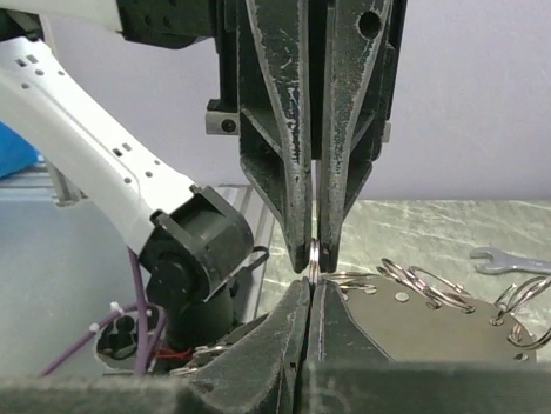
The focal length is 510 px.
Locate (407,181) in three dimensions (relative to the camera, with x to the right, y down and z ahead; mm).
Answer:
(190, -36, 718)

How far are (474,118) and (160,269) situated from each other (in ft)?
1.529

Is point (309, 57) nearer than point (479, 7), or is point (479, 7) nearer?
point (309, 57)

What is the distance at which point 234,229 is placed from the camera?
43.8cm

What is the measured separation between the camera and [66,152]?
0.435 meters

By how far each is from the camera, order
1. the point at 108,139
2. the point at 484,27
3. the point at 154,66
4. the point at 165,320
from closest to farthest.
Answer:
the point at 108,139 < the point at 165,320 < the point at 484,27 < the point at 154,66

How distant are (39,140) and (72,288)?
21.1 centimetres

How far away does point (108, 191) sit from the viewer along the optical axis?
0.431 meters

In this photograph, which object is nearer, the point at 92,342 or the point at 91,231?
the point at 92,342

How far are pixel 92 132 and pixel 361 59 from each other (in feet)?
1.044

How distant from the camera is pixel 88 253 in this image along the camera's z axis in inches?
25.46

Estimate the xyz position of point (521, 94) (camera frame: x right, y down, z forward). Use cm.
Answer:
(32.3, -14.8, 64.1)

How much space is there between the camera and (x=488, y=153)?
2.253 feet

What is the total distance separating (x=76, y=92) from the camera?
44.9cm

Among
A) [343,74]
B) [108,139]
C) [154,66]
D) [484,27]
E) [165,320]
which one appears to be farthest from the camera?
[154,66]

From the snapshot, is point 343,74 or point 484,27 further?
point 484,27

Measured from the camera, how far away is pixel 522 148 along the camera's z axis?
67.7 centimetres

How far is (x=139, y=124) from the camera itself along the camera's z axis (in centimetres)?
73.2

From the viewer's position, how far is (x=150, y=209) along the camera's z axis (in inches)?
16.45

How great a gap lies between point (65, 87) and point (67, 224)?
0.306 m

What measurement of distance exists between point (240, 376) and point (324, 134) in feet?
0.322

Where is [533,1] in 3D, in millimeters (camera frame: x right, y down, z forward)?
(308, -245, 582)

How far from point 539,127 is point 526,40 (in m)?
0.122
